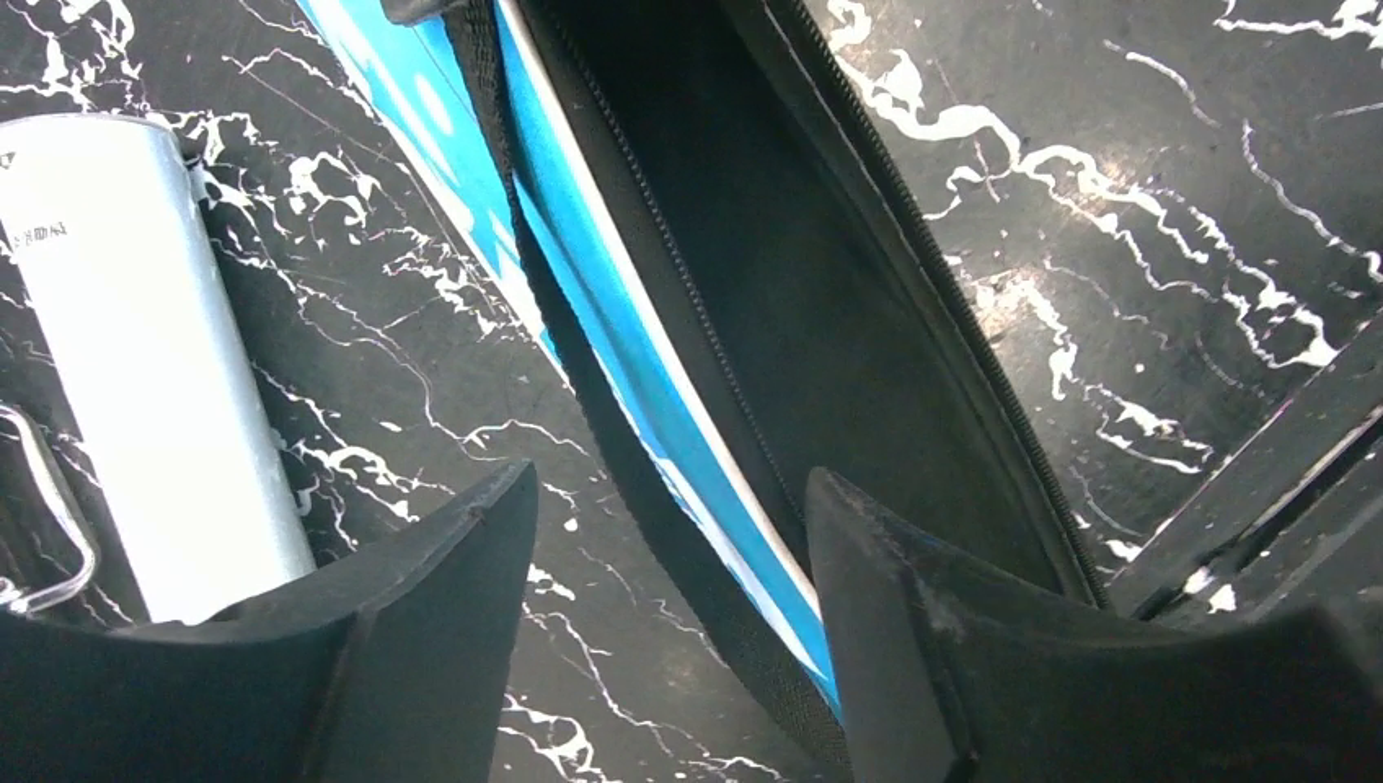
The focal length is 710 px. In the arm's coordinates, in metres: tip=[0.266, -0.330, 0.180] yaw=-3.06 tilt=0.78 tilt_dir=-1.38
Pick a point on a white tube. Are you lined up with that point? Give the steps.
White tube: at (147, 359)
Going straight down, the gripper lands at: (713, 402)
Offset right in the picture ~ -0.224 m
Offset up in the picture ~ 0.018 m
Picture right, in the arm's axes = (cos(yaw), sin(yaw)) = (cos(-3.06), sin(-3.06)) = (-0.997, -0.082)
Picture up, in the arm's axes = (-sin(yaw), cos(yaw)) = (0.082, -0.997)
Move = offset right * picture right + offset up * picture up = -0.224 * (-0.997, -0.082) + 0.018 * (0.082, -0.997) = (0.225, 0.000) m
New position = tip + move = (0.266, -0.330) + (0.225, 0.000) = (0.491, -0.330) m
Distance to move = sqrt(0.225**2 + 0.000**2) = 0.225 m
Lined up (within 0.02 m)? 0.225 >= 0.02, so no
